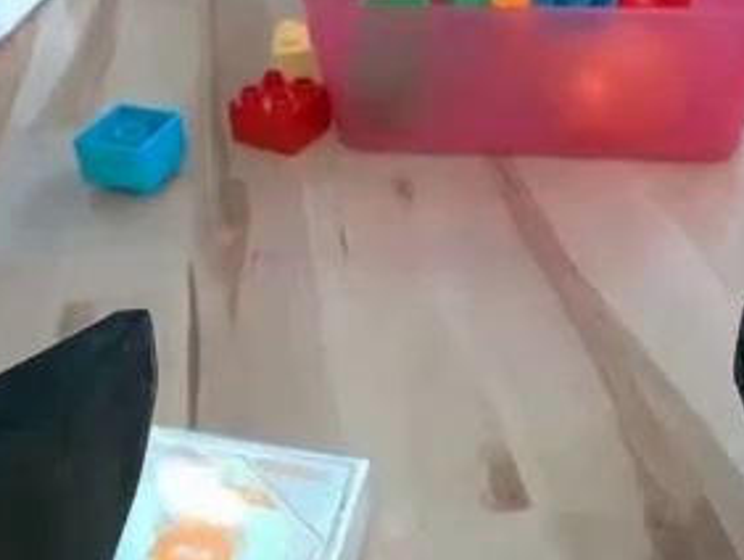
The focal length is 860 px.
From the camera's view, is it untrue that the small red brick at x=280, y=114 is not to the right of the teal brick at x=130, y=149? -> yes
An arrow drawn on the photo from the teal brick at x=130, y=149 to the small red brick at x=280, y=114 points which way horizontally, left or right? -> right
